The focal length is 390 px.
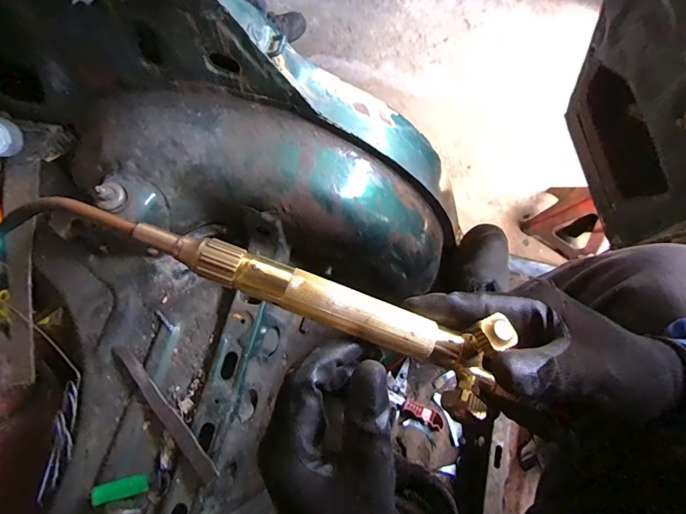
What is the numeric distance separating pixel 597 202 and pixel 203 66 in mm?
858

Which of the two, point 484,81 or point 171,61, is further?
point 484,81

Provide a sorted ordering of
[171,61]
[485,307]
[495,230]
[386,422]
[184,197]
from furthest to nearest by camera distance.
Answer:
[495,230] > [184,197] > [171,61] > [485,307] > [386,422]

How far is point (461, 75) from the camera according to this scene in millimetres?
1631

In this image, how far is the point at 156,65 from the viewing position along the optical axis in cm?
50.0

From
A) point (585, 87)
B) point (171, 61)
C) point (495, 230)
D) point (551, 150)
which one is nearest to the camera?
point (171, 61)

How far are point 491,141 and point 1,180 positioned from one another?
4.832ft

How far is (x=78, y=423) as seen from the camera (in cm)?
57.5

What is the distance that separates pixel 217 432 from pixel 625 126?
3.032ft

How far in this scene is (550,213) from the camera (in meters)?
1.282

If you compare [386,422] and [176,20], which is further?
[176,20]

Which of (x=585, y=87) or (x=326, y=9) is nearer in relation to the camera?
(x=585, y=87)

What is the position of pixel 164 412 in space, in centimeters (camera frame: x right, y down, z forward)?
(-24.7, 21.7, 56.3)

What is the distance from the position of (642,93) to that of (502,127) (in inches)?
34.20

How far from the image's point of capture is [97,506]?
1.712ft

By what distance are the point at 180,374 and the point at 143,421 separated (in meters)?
0.079

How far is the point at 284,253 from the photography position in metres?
0.620

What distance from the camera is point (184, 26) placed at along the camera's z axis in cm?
43.3

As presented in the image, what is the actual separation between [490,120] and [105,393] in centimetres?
155.4

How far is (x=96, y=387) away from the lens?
58.4 centimetres

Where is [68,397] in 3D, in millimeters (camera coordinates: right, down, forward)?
(-388, 199, 579)

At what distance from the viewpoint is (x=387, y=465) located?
0.750 ft

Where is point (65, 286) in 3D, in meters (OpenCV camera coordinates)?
(-0.424, 0.045, 0.627)
